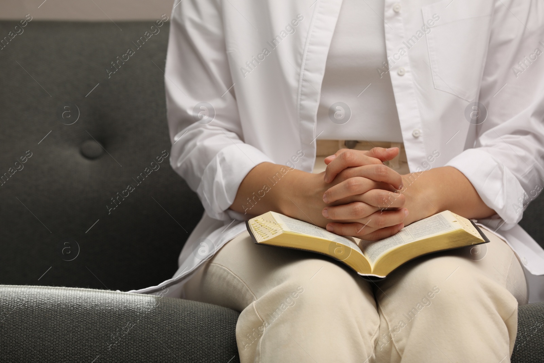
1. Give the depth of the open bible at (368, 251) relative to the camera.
About 73.4 cm.
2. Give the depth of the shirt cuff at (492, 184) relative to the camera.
About 82.9 cm.
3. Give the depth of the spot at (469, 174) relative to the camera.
About 82.0 cm.
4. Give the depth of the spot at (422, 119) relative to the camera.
About 90.1 cm.
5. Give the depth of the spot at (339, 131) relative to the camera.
About 93.2 cm.
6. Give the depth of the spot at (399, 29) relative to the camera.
About 89.7 cm.
